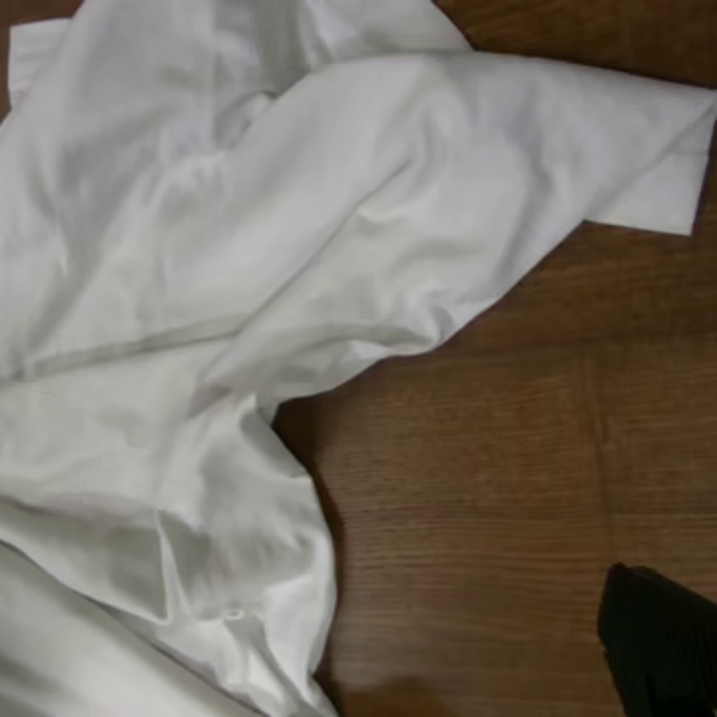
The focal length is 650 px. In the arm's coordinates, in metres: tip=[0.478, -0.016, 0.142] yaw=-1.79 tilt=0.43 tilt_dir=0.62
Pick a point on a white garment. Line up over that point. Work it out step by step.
White garment: pixel (273, 182)
Going straight down, the gripper lands at: (441, 395)
Error right in the image ≈ -0.067 m
Error up in the image ≈ 0.078 m
Image right, in the arm's axes = (cos(yaw), sin(yaw)) = (cos(-1.79), sin(-1.79)) = (-0.217, -0.976)
Image up, in the arm's axes = (-sin(yaw), cos(yaw)) = (0.976, -0.217)
Move = error right × image right + error up × image up = -0.067 × (-0.217, -0.976) + 0.078 × (0.976, -0.217) = (0.091, 0.048) m
New position = tip + move = (0.478, -0.016) + (0.091, 0.048) = (0.569, 0.032) m
Distance to move = √(0.091² + 0.048²) = 0.103 m
Already lined up (within 0.02 m)? 0.103 ≥ 0.02, so no
